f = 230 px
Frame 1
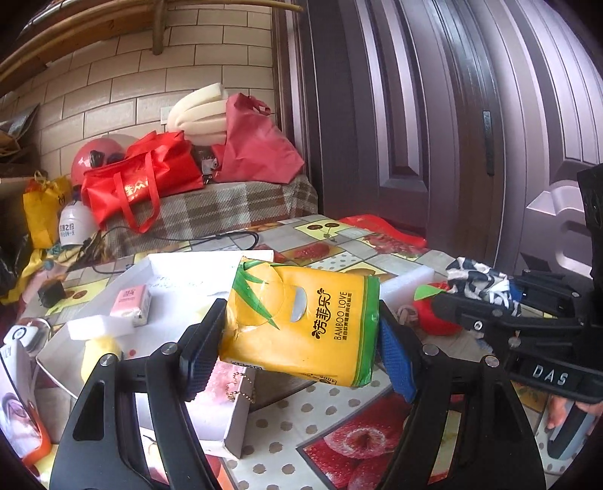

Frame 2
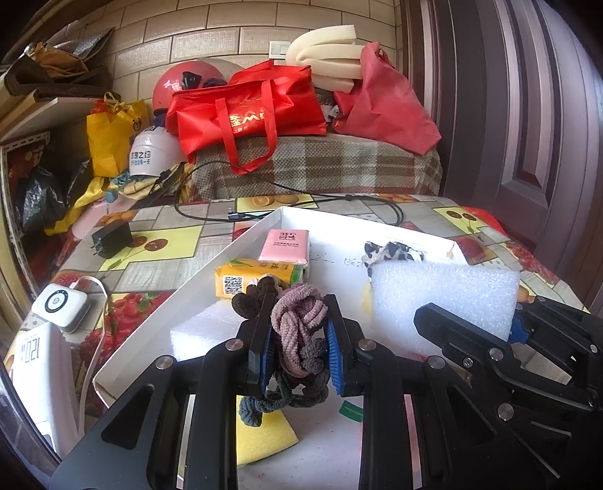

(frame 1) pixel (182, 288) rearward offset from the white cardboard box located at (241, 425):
8 inches
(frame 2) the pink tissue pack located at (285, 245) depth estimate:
10 inches
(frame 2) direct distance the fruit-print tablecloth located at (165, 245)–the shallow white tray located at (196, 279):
7 inches
